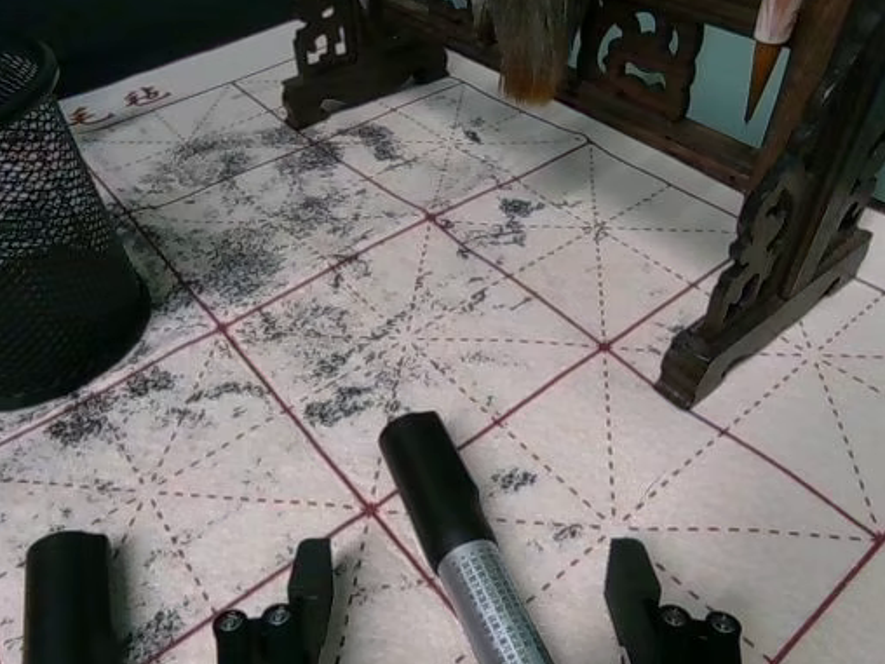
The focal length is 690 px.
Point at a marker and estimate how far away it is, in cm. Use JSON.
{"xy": [436, 487], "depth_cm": 18.7}
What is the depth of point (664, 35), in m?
0.223
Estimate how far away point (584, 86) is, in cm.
25.5
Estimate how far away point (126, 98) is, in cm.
40.8
